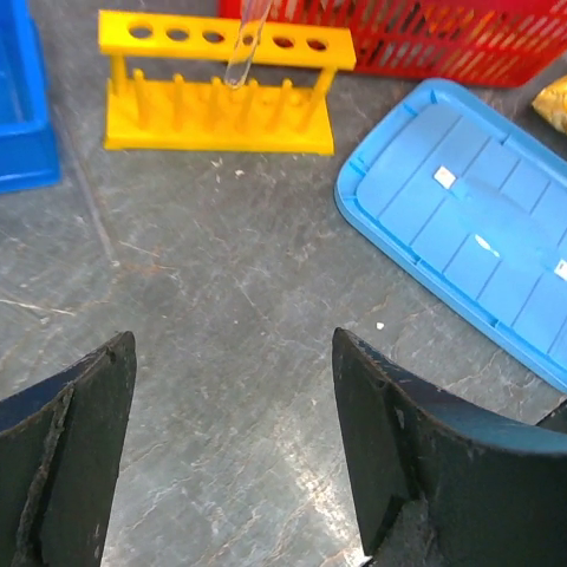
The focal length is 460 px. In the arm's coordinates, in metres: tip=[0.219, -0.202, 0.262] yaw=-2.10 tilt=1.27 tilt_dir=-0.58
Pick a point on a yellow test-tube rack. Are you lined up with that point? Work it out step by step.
Yellow test-tube rack: at (178, 112)
Going straight down, the gripper lands at: (191, 428)
Offset right in the image ≈ -0.024 m
Offset up in the image ≈ 0.278 m
Image right, in the arm's axes = (cos(yaw), sin(yaw)) = (cos(-2.10), sin(-2.10)) = (-0.505, -0.863)
Image up, in the arm's axes = (-sin(yaw), cos(yaw)) = (0.863, -0.505)
Move = offset right * image right + offset up * image up = -0.024 * (-0.505, -0.863) + 0.278 * (0.863, -0.505) = (0.252, -0.120) m
Goal = tip + move = (0.219, -0.202) + (0.252, -0.120) = (0.471, -0.322) m
Distance to move = sqrt(0.252^2 + (-0.120)^2) = 0.279 m
Lined up (within 0.02 m)? 0.279 >= 0.02, so no
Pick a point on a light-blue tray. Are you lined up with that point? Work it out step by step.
Light-blue tray: at (499, 227)
Going straight down, the gripper lands at: (191, 428)
Offset right in the image ≈ 0.316 m
Offset up in the image ≈ 0.203 m
Image right, in the arm's axes = (cos(yaw), sin(yaw)) = (cos(-2.10), sin(-2.10)) = (-0.505, -0.863)
Image up, in the arm's axes = (-sin(yaw), cos(yaw)) = (0.863, -0.505)
Move = offset right * image right + offset up * image up = 0.316 * (-0.505, -0.863) + 0.203 * (0.863, -0.505) = (0.016, -0.375) m
Goal = tip + move = (0.219, -0.202) + (0.016, -0.375) = (0.235, -0.577) m
Distance to move = sqrt(0.016^2 + (-0.375)^2) = 0.375 m
Lined up (within 0.02 m)? 0.375 >= 0.02, so no
